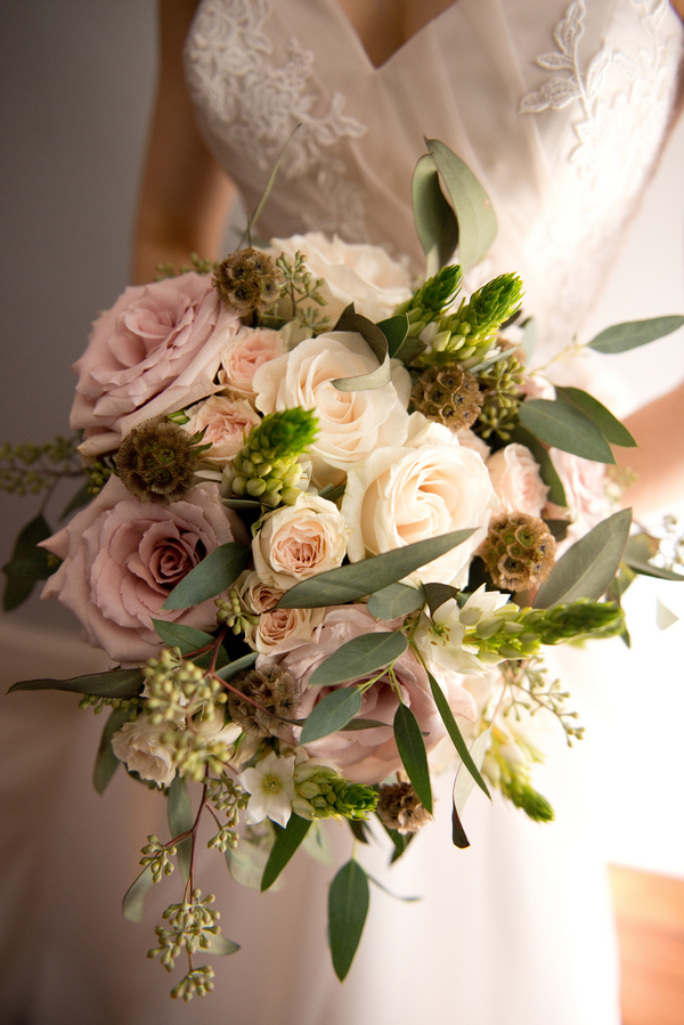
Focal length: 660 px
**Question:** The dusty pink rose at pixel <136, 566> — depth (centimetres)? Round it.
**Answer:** 34

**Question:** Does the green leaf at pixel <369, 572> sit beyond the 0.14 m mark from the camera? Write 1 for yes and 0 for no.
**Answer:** 1

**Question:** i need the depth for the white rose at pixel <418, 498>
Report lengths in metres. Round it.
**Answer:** 0.34

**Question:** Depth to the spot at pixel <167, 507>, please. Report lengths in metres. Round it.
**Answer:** 0.34

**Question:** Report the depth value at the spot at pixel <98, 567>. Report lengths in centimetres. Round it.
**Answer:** 34

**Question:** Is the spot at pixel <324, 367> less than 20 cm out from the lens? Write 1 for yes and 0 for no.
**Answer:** 0

